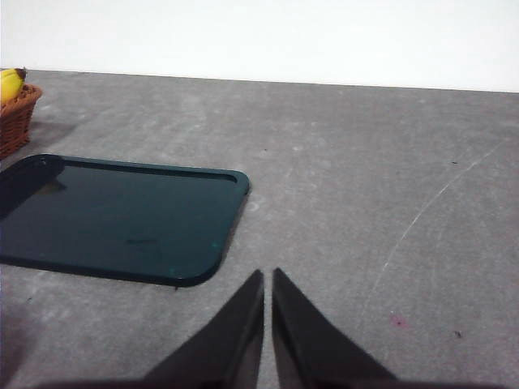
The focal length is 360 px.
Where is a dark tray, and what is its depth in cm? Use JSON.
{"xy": [138, 222], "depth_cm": 33.4}
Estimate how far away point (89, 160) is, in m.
0.43
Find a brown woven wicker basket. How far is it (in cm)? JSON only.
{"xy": [17, 111], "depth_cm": 43.2}
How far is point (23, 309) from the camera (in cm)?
25.6
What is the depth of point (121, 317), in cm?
25.2
